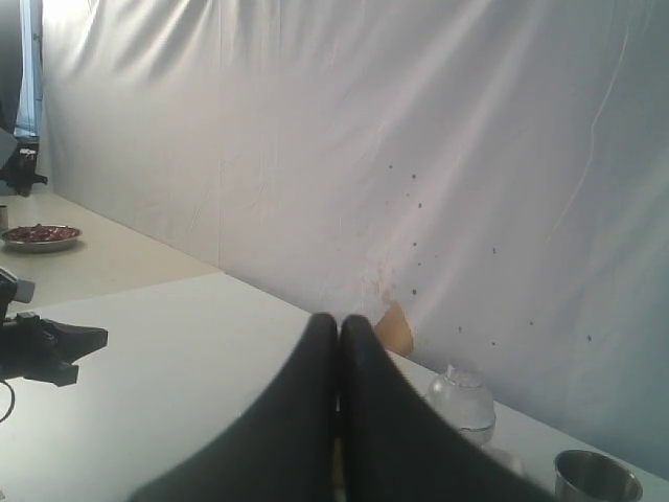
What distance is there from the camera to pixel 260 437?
6.9 cm

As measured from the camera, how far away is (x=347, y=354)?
0.097m

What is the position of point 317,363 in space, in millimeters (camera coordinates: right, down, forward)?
(-3, 24, 92)

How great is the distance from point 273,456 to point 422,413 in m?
0.025

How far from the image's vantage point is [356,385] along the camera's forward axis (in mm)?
87

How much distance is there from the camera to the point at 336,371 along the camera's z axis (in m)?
0.094

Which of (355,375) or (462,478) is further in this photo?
(355,375)

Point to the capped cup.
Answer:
[461, 403]

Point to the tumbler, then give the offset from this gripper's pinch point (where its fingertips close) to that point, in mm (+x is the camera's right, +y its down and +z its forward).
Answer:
(596, 478), offset (302, 255, 479)

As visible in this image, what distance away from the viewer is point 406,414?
3.02 inches

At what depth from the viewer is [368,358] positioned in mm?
94

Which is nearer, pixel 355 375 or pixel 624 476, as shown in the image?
pixel 355 375

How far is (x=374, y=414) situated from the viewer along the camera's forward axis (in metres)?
0.077

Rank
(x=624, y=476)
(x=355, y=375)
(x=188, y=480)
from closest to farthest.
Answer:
(x=188, y=480)
(x=355, y=375)
(x=624, y=476)

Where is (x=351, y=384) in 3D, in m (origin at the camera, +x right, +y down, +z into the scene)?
(0.003, 0.027, 0.090)

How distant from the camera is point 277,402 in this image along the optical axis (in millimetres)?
80
